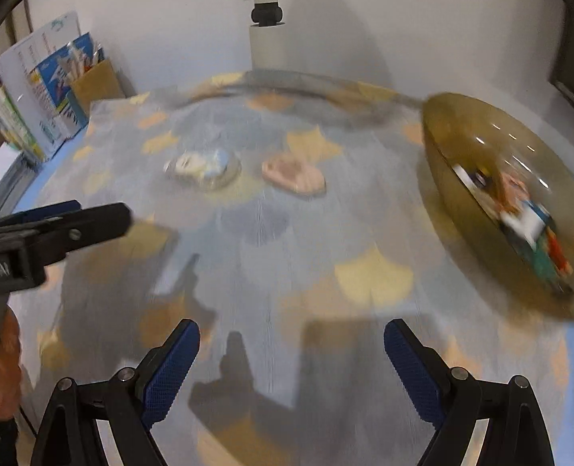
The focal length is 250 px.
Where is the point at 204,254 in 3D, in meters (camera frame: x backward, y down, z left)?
(-0.177, 0.015, 0.062)

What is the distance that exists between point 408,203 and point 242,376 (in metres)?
0.187

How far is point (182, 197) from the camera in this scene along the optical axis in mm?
211

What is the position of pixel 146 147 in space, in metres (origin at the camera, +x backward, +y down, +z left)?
(-0.266, -0.113, 0.179)

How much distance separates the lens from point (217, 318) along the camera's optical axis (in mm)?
150

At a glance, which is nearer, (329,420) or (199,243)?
(329,420)

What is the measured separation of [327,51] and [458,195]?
0.291 meters

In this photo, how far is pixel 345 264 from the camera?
0.168 metres

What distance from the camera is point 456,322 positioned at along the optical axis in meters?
0.136

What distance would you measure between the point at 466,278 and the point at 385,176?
11.7 cm

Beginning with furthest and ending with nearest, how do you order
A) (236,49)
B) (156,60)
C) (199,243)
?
(156,60) > (236,49) > (199,243)

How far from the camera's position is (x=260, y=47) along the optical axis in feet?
0.762

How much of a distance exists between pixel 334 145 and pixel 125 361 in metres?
0.268

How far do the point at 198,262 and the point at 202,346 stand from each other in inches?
2.43

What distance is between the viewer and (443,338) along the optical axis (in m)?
0.132

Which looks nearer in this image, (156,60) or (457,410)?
(457,410)

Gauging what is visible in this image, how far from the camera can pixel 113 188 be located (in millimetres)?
230

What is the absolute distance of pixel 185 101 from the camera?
11.73 inches

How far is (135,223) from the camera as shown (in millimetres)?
198

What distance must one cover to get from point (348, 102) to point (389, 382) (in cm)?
29.4

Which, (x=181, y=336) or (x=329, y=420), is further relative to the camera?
(x=329, y=420)

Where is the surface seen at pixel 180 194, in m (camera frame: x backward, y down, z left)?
(-0.213, -0.037, 0.099)

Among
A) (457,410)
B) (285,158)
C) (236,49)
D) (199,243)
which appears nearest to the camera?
(457,410)
